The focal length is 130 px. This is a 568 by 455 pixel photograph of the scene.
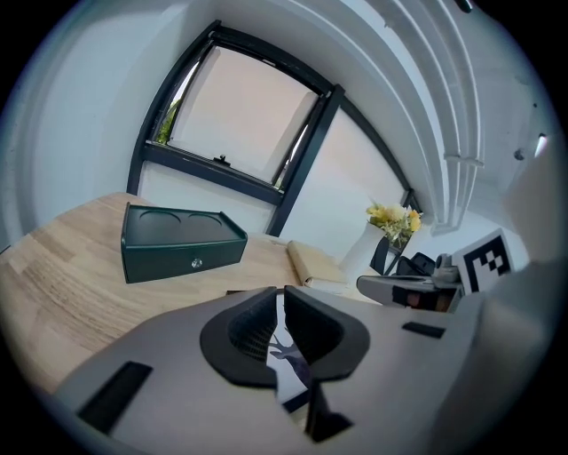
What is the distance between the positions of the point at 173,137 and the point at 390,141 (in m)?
1.697

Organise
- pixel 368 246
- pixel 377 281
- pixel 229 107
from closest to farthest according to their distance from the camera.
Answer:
pixel 377 281 → pixel 368 246 → pixel 229 107

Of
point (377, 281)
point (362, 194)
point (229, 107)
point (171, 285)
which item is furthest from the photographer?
point (362, 194)

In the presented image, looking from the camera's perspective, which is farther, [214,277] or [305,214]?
[305,214]

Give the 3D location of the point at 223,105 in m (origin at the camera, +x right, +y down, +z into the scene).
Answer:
(-0.360, -0.720, 0.605)

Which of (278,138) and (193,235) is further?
(278,138)

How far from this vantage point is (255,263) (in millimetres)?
347

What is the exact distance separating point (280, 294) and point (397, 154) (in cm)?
161.5

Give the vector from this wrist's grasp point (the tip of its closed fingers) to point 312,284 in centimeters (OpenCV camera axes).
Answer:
(7.2, 10.8, 22.7)

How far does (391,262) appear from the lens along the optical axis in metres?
2.123

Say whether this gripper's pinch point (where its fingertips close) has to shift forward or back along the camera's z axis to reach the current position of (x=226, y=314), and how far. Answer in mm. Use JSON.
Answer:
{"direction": "back", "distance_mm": 44}

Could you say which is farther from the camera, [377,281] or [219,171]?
[219,171]

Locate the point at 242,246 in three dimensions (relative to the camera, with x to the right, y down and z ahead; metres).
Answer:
(-0.094, 0.051, 0.304)

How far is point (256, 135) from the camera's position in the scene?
76.0 centimetres

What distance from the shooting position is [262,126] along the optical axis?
739 mm

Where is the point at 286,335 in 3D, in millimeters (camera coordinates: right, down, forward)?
(5, 176, 177)

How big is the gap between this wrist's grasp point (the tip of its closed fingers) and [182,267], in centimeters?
20.2

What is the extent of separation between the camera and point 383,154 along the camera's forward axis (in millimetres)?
1029

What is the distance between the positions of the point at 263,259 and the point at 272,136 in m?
0.796

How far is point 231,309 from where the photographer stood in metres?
0.071

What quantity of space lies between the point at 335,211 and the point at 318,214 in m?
0.172

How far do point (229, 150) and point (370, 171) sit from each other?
1199 millimetres

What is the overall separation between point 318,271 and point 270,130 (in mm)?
870

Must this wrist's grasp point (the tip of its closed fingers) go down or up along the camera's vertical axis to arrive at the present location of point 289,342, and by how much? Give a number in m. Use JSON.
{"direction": "down", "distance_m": 0.128}

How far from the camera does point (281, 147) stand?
841 mm

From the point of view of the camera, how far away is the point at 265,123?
73.3 cm

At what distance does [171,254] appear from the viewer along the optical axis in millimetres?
171
